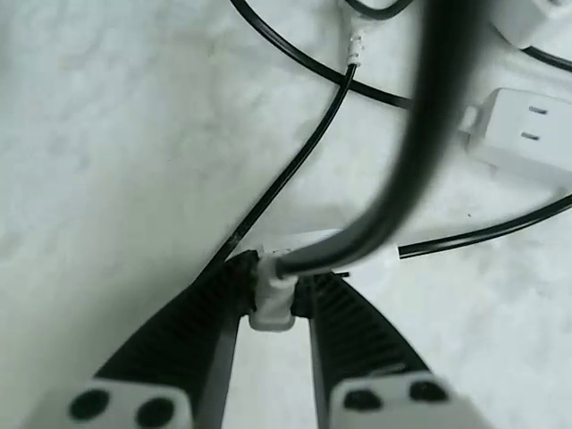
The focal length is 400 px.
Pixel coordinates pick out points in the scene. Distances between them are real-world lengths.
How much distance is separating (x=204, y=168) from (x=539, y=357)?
0.552ft

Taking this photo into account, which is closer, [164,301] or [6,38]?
[164,301]

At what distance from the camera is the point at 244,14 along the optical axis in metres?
0.204

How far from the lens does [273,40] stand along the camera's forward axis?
200 millimetres

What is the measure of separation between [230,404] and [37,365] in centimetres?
8.7

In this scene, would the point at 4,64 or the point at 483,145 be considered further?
the point at 4,64

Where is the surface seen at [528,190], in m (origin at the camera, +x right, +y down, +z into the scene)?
(0.106, -0.011, 0.183)

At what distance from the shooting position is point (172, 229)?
18.6cm

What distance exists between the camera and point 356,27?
0.202 metres

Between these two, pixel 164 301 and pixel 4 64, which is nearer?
pixel 164 301

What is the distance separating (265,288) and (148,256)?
0.084 metres

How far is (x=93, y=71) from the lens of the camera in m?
0.205

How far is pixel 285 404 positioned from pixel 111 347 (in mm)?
79

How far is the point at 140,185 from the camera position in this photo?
7.54 inches

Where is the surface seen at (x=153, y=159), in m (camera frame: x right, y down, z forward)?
(-0.068, -0.027, 0.194)

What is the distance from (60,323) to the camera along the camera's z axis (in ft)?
0.589

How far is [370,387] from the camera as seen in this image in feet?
0.262

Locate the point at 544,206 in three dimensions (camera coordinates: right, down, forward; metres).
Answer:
(0.113, -0.004, 0.182)

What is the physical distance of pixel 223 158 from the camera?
0.632 ft

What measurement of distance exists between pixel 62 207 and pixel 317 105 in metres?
0.131

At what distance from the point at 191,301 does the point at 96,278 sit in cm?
9.6
